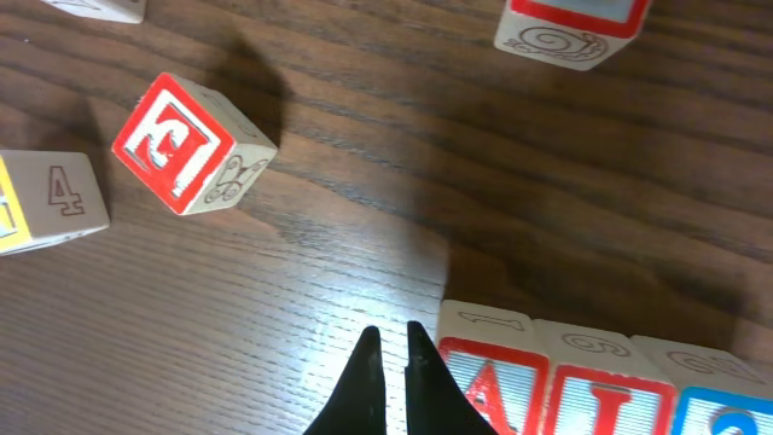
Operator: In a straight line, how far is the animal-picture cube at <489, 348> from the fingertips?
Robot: 2.9 centimeters.
